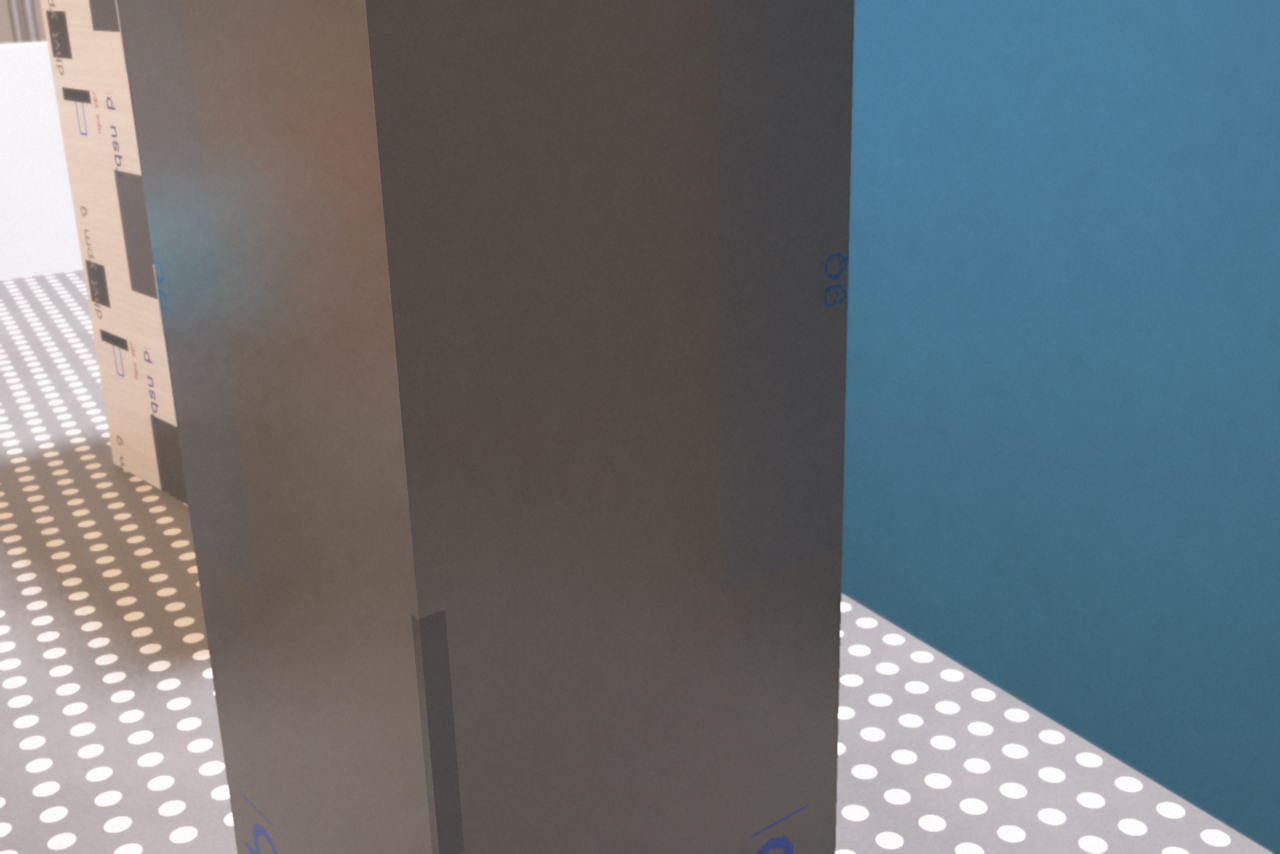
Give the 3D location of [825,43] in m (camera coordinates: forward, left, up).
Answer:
(0.183, -0.024, 0.050)

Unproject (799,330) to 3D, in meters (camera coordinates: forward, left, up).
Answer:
(0.192, -0.022, 0.013)

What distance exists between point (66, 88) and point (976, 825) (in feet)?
1.11

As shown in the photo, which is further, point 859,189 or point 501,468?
point 859,189

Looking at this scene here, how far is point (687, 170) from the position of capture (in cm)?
17.3

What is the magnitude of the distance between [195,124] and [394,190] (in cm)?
4.7

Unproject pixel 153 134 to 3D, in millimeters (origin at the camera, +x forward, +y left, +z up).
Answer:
(191, 66, 40)

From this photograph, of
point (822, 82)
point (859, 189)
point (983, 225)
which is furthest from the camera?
point (859, 189)

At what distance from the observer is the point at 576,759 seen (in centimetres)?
18.4

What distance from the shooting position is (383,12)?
0.14 metres

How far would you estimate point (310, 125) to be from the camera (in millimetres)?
155

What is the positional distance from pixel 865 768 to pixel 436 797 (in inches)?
5.63

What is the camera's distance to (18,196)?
75.3 cm

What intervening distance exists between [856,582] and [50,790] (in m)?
0.40

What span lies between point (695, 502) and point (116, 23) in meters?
0.28

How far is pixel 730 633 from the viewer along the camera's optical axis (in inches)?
7.80

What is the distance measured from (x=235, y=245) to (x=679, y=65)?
0.06 m

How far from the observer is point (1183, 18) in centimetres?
42.2

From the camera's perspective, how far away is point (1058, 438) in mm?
500

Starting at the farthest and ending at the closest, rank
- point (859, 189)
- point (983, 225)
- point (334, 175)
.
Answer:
point (859, 189)
point (983, 225)
point (334, 175)

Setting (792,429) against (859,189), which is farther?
(859,189)

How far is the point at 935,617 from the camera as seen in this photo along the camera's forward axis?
58.0 centimetres
